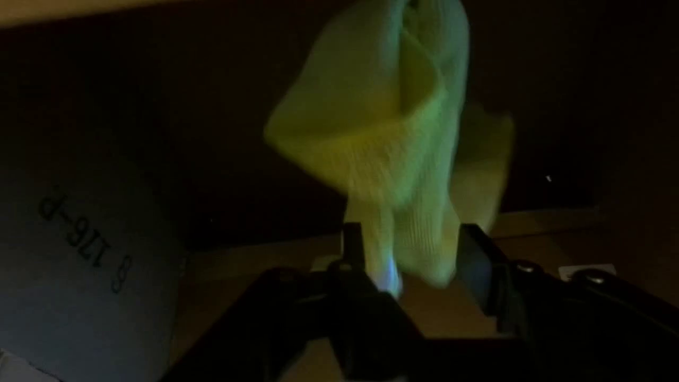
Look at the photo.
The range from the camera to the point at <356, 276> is 4.8 in.
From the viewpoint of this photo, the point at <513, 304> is 4.4 in away.
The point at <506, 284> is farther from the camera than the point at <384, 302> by 1.1 in.
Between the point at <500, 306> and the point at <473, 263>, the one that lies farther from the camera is the point at <473, 263>.
